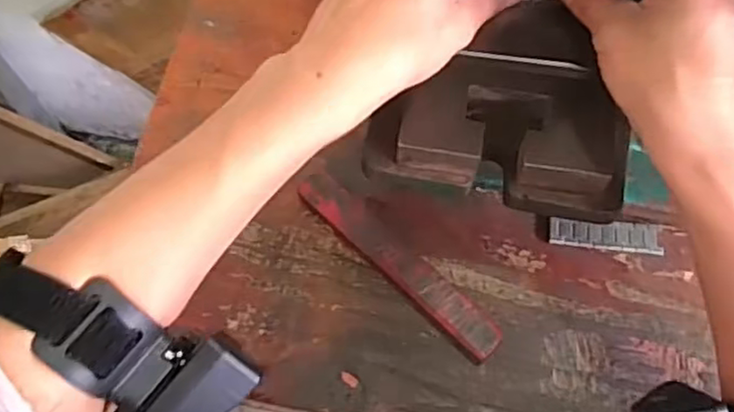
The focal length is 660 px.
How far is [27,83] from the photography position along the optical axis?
3.663ft

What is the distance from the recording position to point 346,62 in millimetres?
273

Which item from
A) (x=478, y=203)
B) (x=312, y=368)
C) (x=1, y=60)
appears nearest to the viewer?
(x=312, y=368)

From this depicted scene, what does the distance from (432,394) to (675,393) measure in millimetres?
132

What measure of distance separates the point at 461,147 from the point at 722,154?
111mm

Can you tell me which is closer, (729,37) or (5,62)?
(729,37)

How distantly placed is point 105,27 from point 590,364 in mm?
813

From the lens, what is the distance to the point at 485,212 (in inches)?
16.26

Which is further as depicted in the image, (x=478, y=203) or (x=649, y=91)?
(x=478, y=203)

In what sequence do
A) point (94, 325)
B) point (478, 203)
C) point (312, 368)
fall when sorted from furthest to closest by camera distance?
point (478, 203) → point (312, 368) → point (94, 325)

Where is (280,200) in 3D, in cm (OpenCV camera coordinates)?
(-5.5, -0.4, 42.4)

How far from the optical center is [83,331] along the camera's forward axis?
24.2 cm

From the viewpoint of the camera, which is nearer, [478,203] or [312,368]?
[312,368]

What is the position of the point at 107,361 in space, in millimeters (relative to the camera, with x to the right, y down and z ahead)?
(-97, 58, 246)

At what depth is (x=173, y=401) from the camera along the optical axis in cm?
27.0

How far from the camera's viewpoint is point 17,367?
0.24m

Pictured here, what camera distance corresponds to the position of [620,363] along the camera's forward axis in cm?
37.2

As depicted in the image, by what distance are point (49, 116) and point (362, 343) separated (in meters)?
1.03

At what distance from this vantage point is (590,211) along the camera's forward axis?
0.33m

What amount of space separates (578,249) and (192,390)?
244mm

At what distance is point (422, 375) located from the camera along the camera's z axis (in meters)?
0.37

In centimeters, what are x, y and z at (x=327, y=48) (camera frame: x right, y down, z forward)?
(-1.7, -6.6, 27.6)

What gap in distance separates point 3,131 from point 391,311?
0.96 m
